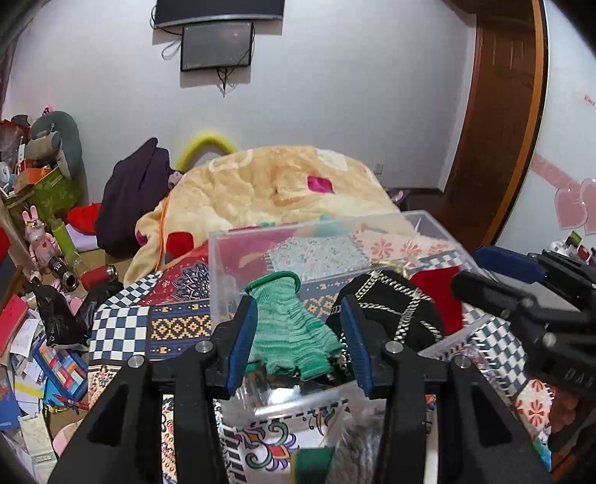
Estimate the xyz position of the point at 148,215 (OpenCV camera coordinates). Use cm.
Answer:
(-41.9, -7.3, 57.1)

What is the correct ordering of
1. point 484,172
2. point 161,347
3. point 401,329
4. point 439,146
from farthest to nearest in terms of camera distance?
point 439,146 > point 484,172 > point 161,347 > point 401,329

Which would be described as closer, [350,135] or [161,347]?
[161,347]

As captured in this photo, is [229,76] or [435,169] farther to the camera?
[435,169]

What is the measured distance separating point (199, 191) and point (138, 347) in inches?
22.00

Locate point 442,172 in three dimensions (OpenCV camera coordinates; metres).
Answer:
(1.492, -0.718, 2.053)

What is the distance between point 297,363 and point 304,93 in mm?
1531

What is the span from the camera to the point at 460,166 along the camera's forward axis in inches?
71.50

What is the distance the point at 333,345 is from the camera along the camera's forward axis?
16.8 centimetres

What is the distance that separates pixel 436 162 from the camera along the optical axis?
1.954 metres

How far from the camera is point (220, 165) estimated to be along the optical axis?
2.358 ft

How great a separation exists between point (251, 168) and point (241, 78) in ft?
2.831

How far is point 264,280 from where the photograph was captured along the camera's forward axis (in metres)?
0.227

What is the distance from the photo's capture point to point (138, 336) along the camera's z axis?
19.7cm

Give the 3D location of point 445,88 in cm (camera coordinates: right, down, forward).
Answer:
(129.5, -135.4, 145.1)

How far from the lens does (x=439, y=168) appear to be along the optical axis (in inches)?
79.66

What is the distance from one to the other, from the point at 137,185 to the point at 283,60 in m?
1.123

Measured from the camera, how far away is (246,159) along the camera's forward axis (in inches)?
28.52

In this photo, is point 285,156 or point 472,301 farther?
point 285,156

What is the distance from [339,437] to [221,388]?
0.151 meters

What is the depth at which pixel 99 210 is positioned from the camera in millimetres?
569

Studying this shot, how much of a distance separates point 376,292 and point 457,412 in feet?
0.555

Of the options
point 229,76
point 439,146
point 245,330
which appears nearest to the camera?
point 245,330
